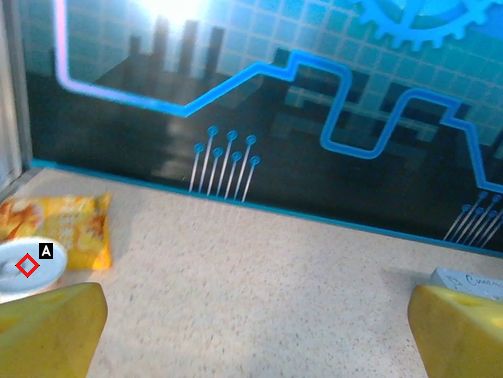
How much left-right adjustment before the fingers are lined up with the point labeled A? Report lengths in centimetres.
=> 22.7 to the left
